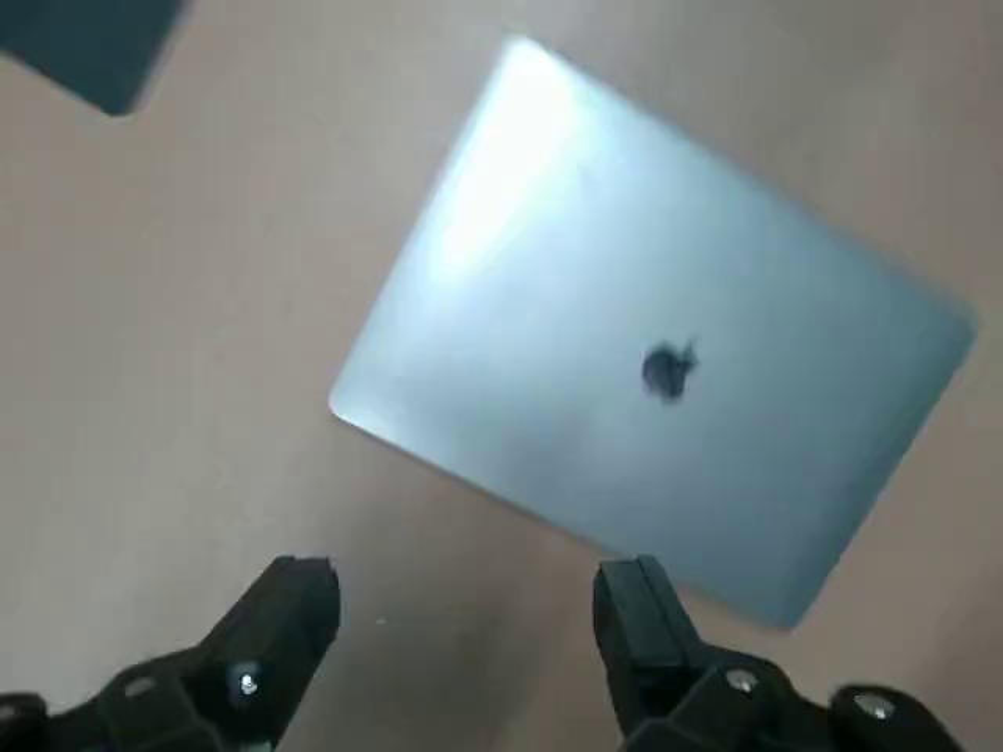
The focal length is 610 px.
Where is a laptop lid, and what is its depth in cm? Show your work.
Position in the image: (615, 336)
Endpoints: (419, 221), (895, 464)
Apparent size = sqrt((895 - 419)^2 + (464 - 221)^2) = 534 px
Real size ≈ 30.6 cm
Depth = focal length * real size / apparent size = 610 * 30.6 / 534 = 35.0 cm
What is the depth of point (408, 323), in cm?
32.0
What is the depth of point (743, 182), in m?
0.321
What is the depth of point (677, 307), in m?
0.328
